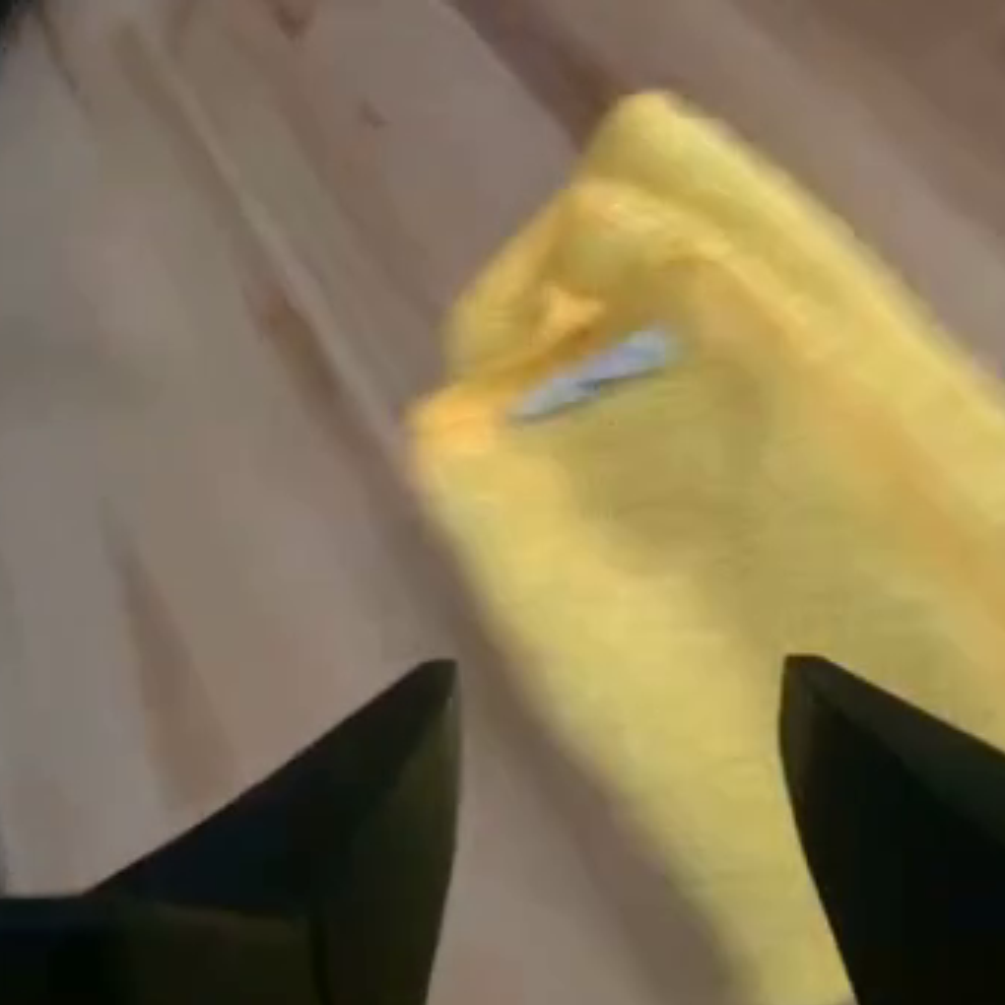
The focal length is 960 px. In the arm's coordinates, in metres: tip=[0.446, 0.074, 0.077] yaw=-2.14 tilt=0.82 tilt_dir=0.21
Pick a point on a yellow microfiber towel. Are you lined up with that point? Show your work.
Yellow microfiber towel: pixel (743, 483)
Where the gripper would land if it went straight down: (870, 708)
Error right in the picture ≈ -0.019 m
Error up in the picture ≈ 0.043 m
Picture right, in the arm's axes = (cos(yaw), sin(yaw)) = (cos(-2.14), sin(-2.14)) = (-0.539, -0.842)
Picture up, in the arm's axes = (-sin(yaw), cos(yaw)) = (0.842, -0.539)
Move = error right × picture right + error up × picture up = -0.019 × (-0.539, -0.842) + 0.043 × (0.842, -0.539) = (0.046, -0.007) m
Target = tip + move = (0.446, 0.074) + (0.046, -0.007) = (0.492, 0.067) m
Distance to move = √(0.046² + (-0.007)²) = 0.047 m
Lined up (within 0.02 m)? 0.047 ≥ 0.02, so no
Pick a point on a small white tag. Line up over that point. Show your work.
Small white tag: pixel (636, 356)
Where the gripper would land if it went straight down: (870, 708)
Error right in the picture ≈ -0.040 m
Error up in the picture ≈ 0.072 m
Picture right, in the arm's axes = (cos(yaw), sin(yaw)) = (cos(-2.14), sin(-2.14)) = (-0.539, -0.842)
Picture up, in the arm's axes = (-sin(yaw), cos(yaw)) = (0.842, -0.539)
Move = error right × picture right + error up × picture up = -0.040 × (-0.539, -0.842) + 0.072 × (0.842, -0.539) = (0.082, -0.005) m
Target = tip + move = (0.446, 0.074) + (0.082, -0.005) = (0.528, 0.069) m
Distance to move = √(0.082² + (-0.005)²) = 0.082 m
Lined up to begin with (within 0.02 m)? 0.082 ≥ 0.02, so no
